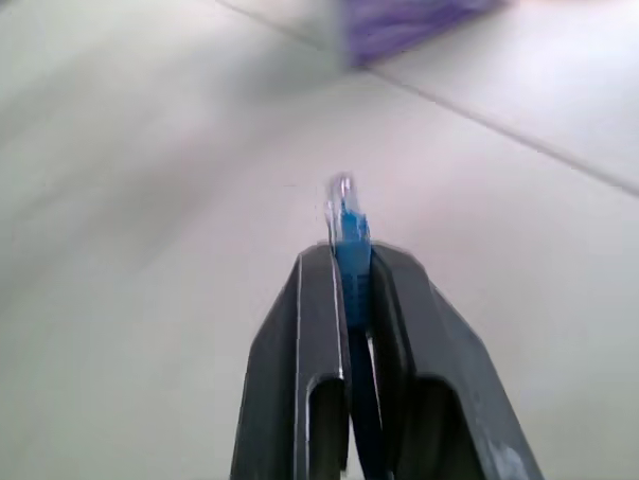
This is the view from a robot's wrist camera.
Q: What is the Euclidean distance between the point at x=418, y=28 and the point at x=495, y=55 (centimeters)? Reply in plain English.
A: About 5.4 centimetres, straight-line.
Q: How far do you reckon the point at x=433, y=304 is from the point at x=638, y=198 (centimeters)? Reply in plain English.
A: approx 16.3 centimetres
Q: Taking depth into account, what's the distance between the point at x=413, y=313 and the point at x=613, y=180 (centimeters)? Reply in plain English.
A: The distance is about 17.1 centimetres.
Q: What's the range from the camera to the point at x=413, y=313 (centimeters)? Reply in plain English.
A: Its depth is about 6.8 centimetres.
